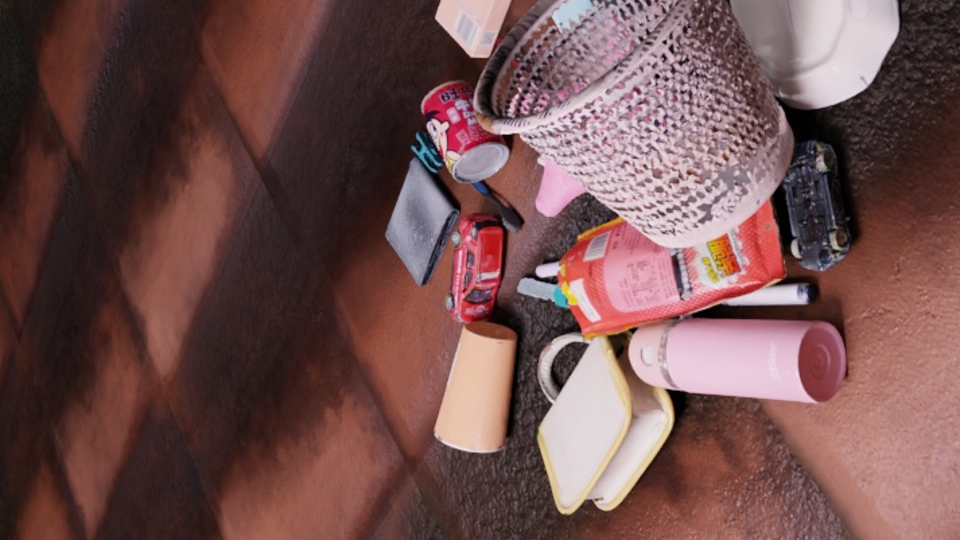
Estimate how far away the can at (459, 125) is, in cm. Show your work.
Edges: (433, 88), (488, 178)
True span across the line of sight ≈ 11.2 cm
Apparent span = √((488 − 433)² + (178 − 88)²) = 105 px
Focal length ≈ 1240 px
Distance = focal length × true span ÷ apparent span = 1240 × 11.2 ÷ 105 = 132.3 cm
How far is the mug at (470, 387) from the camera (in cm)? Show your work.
Edges: (494, 322), (465, 452)
True span across the line of sight ≈ 14.1 cm
Apparent span = √((494 − 465)² + (452 − 322)²) = 133 px
Distance = focal length × true span ÷ apparent span = 1240 × 14.1 ÷ 133 = 131.5 cm
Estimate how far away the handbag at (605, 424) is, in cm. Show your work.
Edges: (605, 337), (605, 510)
True span across the line of sight ≈ 16.8 cm
Apparent span = 510 − 337 = 173 px
Distance = focal length × true span ÷ apparent span = 1240 × 16.8 ÷ 173 = 120.4 cm
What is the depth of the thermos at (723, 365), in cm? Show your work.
Edges: (628, 357), (846, 362)
True span across the line of sight ≈ 18.6 cm
Apparent span = √((846 − 628)² + (362 − 357)²) = 218 px
Distance = focal length × true span ÷ apparent span = 1240 × 18.6 ÷ 218 = 105.8 cm
